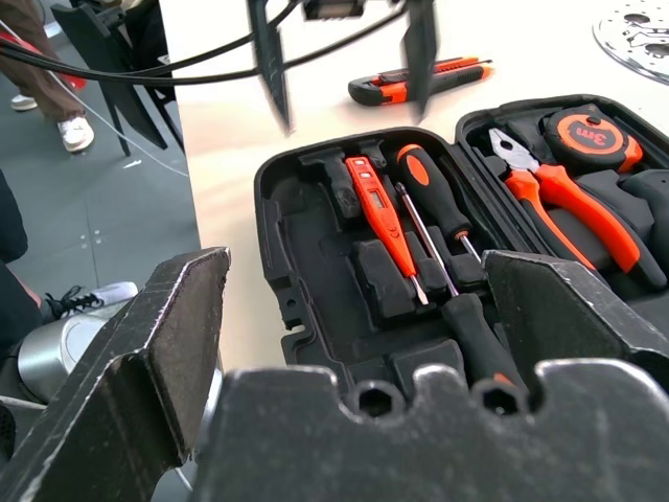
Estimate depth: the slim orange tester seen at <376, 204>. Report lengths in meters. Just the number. 0.263
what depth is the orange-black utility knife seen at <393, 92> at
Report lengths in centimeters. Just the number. 36.0
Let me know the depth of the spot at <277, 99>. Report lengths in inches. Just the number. 9.6
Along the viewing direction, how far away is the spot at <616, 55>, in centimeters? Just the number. 40.4
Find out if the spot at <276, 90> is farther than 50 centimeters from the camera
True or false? False
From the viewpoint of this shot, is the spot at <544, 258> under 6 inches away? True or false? True
